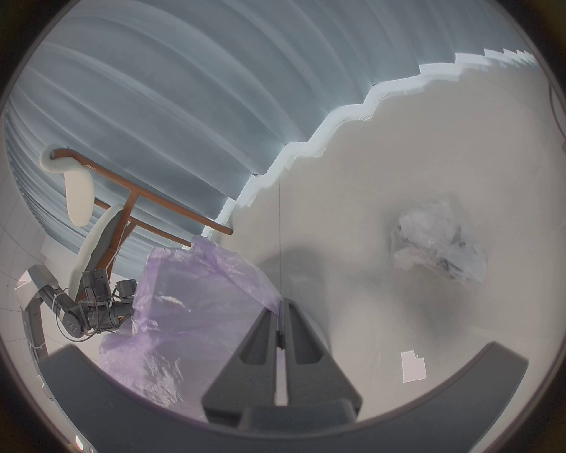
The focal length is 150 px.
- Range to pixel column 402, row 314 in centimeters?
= 15.1
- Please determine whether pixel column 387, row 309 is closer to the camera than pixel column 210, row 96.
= yes
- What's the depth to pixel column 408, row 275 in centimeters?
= 16.8
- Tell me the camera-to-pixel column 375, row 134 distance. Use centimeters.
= 31.3
